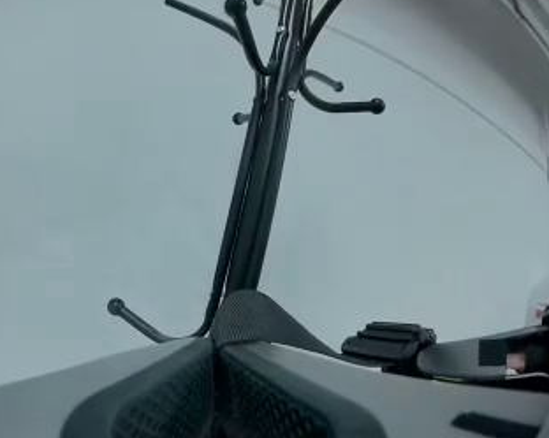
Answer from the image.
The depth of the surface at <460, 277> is 1.367 meters.
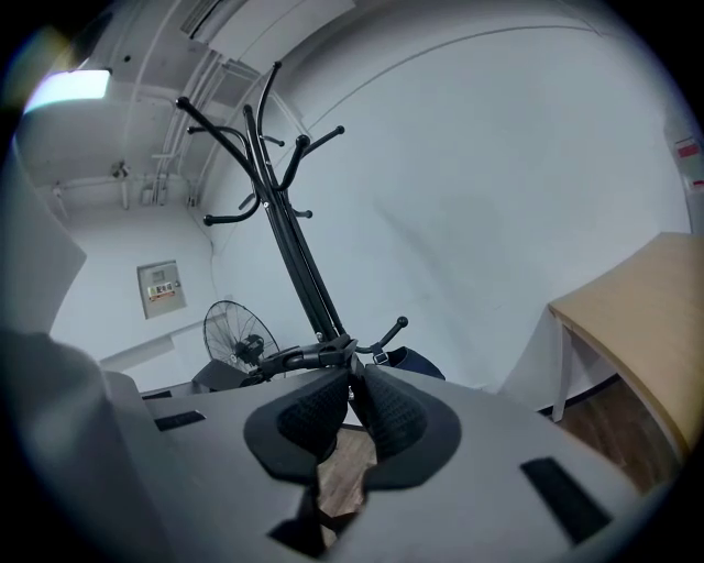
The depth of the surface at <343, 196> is 0.836 meters.
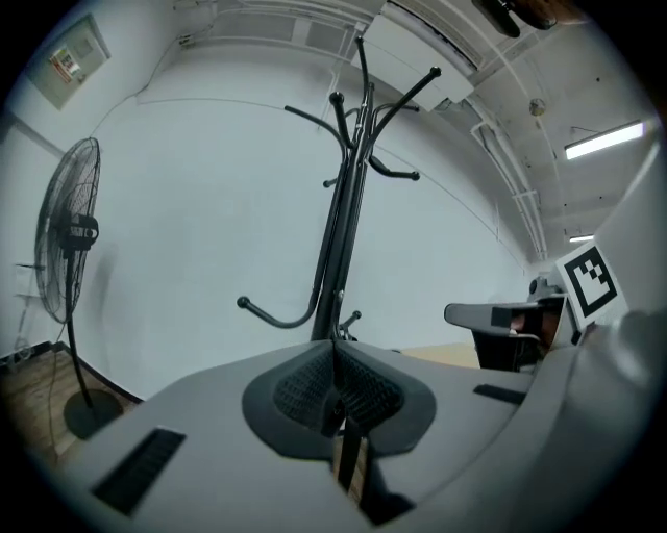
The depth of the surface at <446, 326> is 1.289 meters.
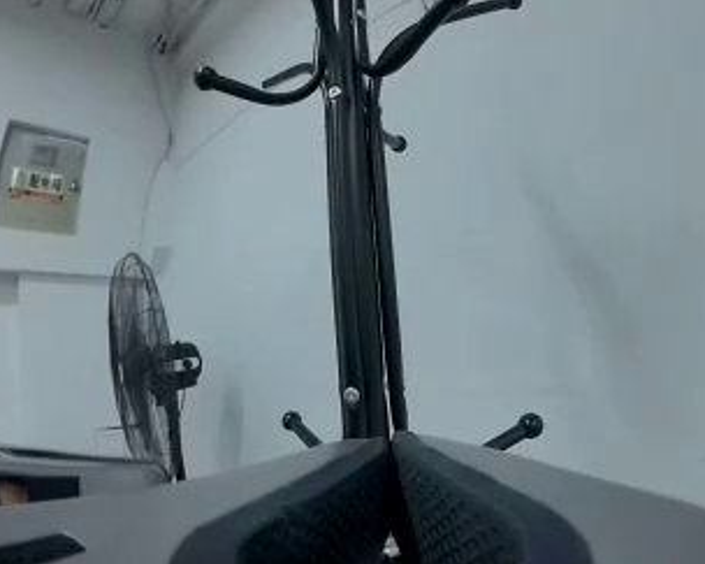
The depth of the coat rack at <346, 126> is 0.284 meters.
